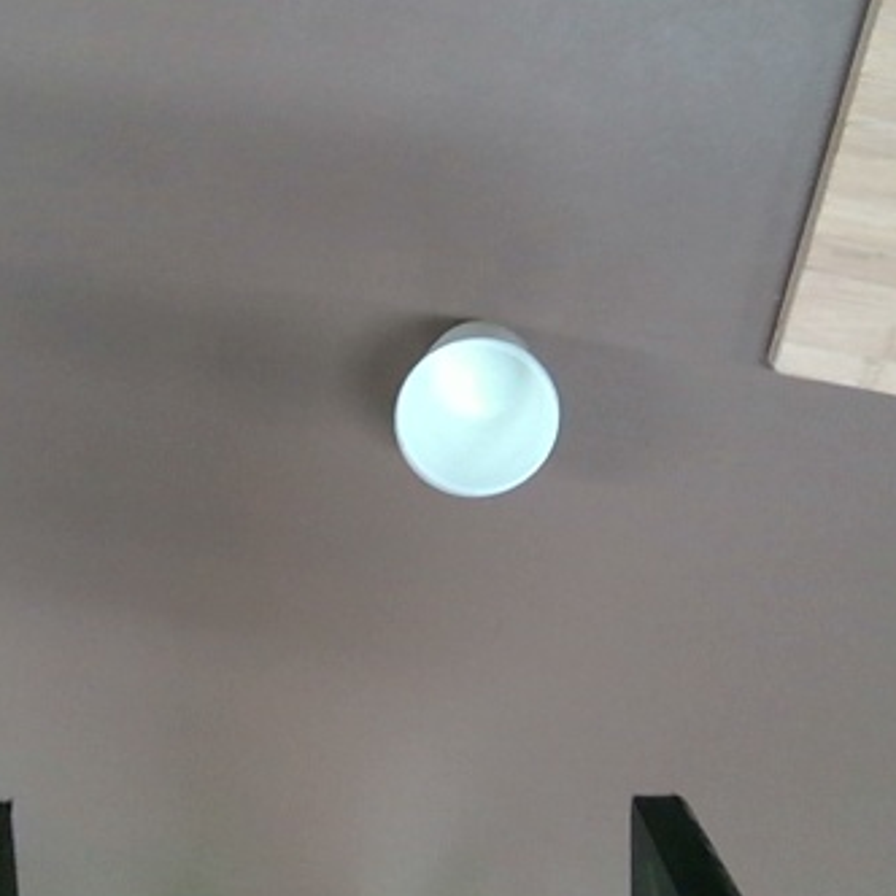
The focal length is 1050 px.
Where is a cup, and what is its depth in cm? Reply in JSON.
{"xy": [479, 403], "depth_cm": 50.6}
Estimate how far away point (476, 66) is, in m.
0.514
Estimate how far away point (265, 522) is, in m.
0.608
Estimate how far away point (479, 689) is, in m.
0.631
